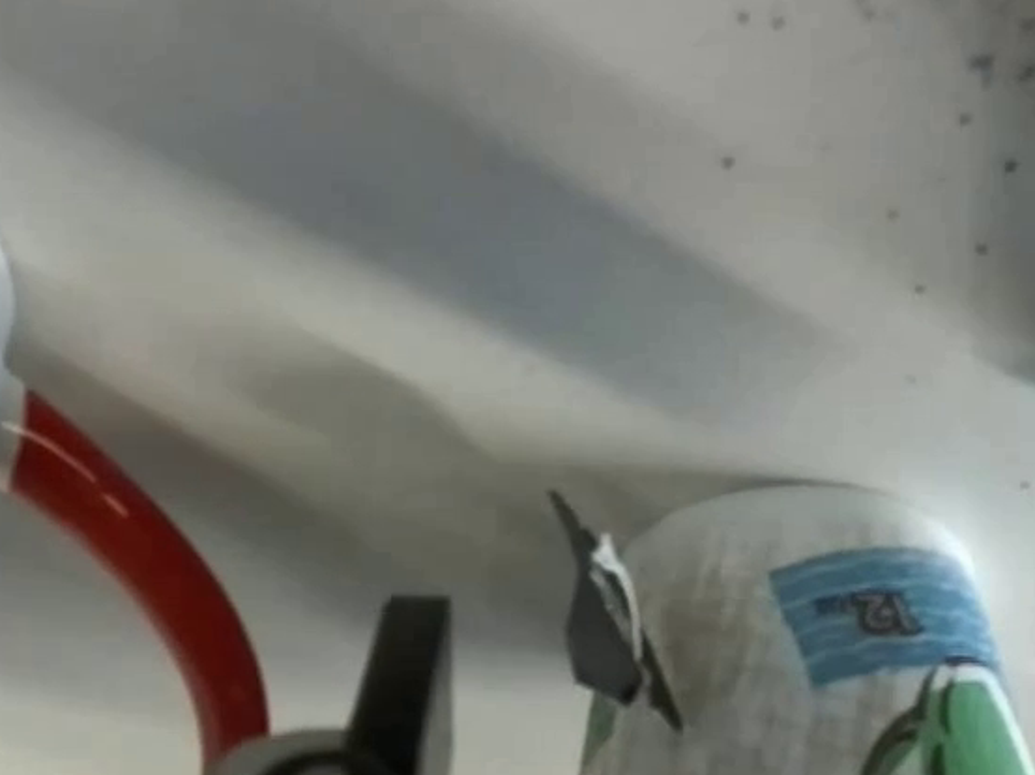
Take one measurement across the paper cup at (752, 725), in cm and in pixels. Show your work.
Physical size ≈ 6.0 cm
Edge pixels: (587, 731), (1017, 716)
Apparent size = √((1017 − 587)² + (731 − 716)²) = 430 px
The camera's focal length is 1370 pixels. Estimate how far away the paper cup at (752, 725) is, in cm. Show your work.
Depth = focal length × physical size / apparent size = 1370 × 6.0 / 430 = 19.1 cm
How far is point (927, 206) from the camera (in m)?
0.161
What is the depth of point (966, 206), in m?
0.161
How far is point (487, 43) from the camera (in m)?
0.147
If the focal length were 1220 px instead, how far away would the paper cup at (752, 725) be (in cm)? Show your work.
Depth = focal length × physical size / apparent size = 1220 × 6.0 / 430 = 17.0 cm
